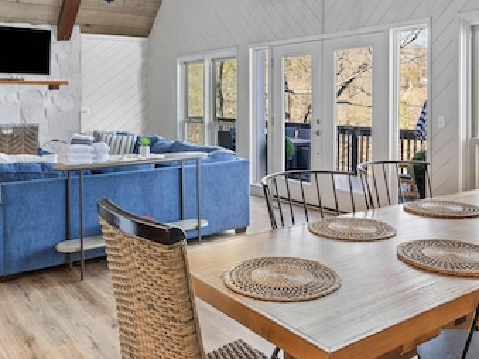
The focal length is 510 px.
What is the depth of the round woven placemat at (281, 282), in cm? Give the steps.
Endpoints: (222, 279), (341, 279)
Real span ≈ 34.9 cm
Span in the image = 341 - 222 = 119 px
Depth = focal length · real span / span in the image = 510 · 34.9 / 119 = 149.6 cm
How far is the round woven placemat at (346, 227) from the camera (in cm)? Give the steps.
Endpoints: (307, 227), (396, 231)
Real span ≈ 35.5 cm
Span in the image = √((396 - 307)² + (231 - 227)²) = 89 px
Depth = focal length · real span / span in the image = 510 · 35.5 / 89 = 203.4 cm
